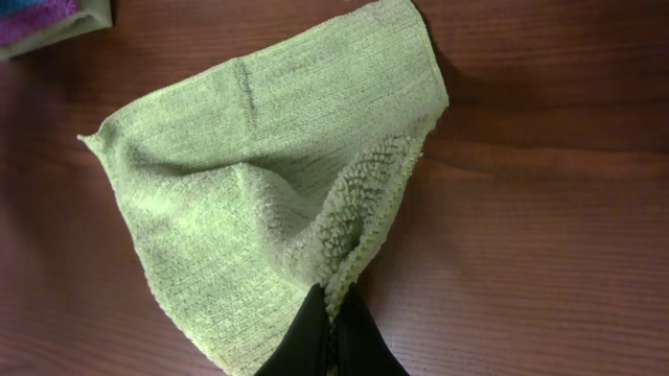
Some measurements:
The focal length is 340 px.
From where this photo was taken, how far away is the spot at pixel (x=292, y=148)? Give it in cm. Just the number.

26.2

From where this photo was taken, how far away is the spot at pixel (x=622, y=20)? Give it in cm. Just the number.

21.2

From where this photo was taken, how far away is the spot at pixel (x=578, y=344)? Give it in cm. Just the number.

20.0

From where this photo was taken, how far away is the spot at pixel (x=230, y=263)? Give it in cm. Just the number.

25.5

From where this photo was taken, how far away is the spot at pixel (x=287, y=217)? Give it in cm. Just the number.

21.2

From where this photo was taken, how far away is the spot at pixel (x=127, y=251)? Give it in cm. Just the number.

29.5

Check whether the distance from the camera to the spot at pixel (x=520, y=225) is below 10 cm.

no

